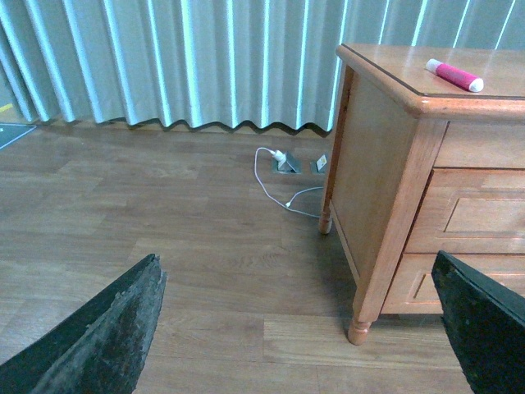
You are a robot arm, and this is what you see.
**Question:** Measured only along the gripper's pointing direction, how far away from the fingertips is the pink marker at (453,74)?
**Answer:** Around 361 millimeters

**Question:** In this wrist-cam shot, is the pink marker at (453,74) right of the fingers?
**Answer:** Yes

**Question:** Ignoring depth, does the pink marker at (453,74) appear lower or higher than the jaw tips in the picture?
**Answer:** Higher

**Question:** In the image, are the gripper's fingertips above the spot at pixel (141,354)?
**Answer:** Yes

